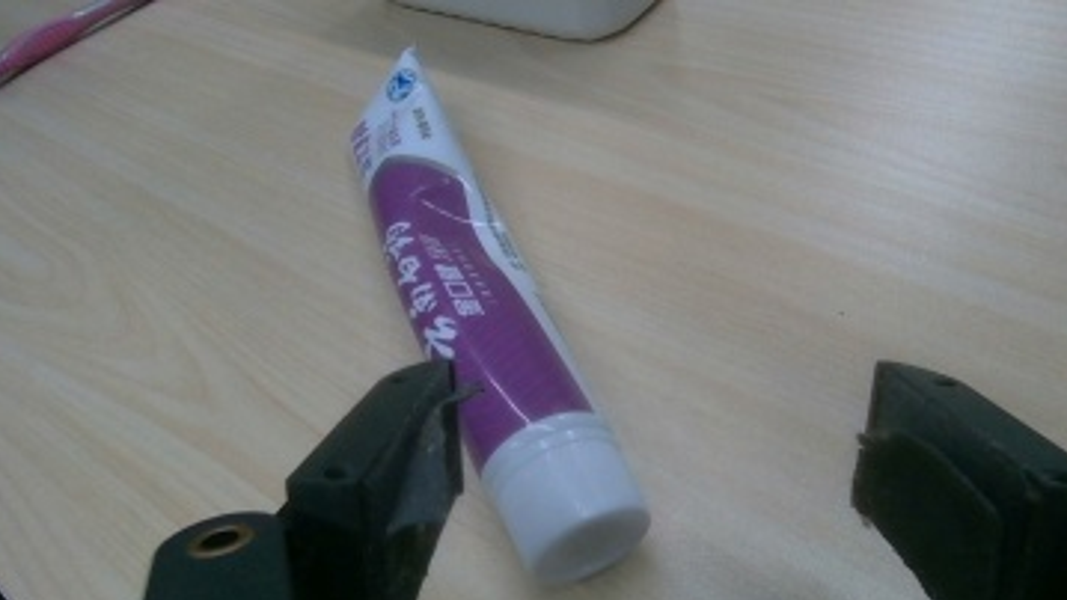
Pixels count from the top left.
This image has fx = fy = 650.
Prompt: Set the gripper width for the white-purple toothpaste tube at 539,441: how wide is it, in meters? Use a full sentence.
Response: The true width of the white-purple toothpaste tube at 539,441 is 0.030 meters.

